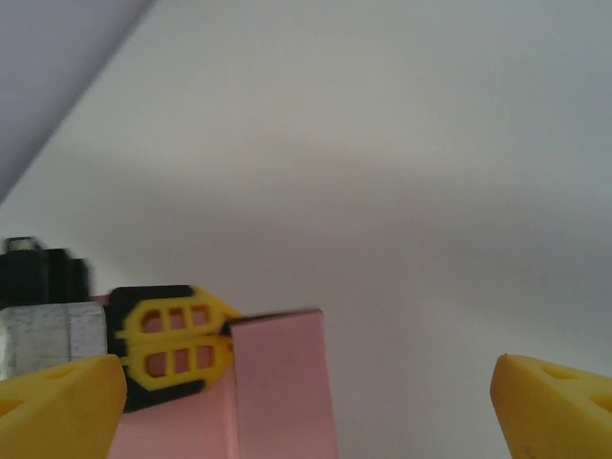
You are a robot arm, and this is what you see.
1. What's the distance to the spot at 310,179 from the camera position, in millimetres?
Around 377 millimetres.
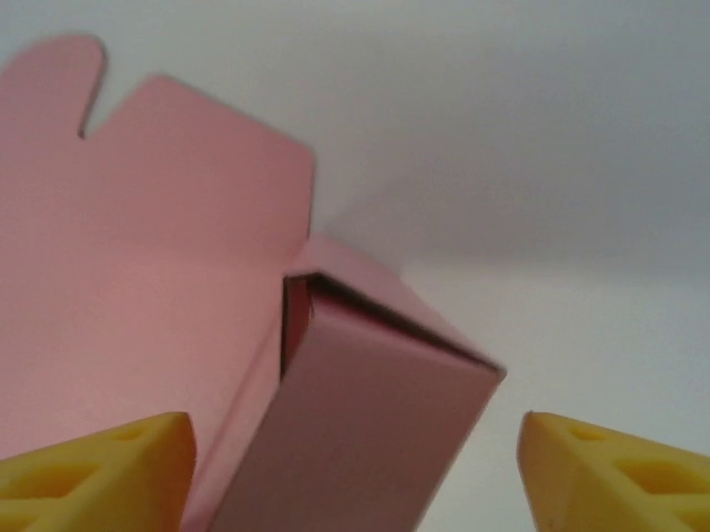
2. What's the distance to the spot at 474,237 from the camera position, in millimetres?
Around 179 millimetres.
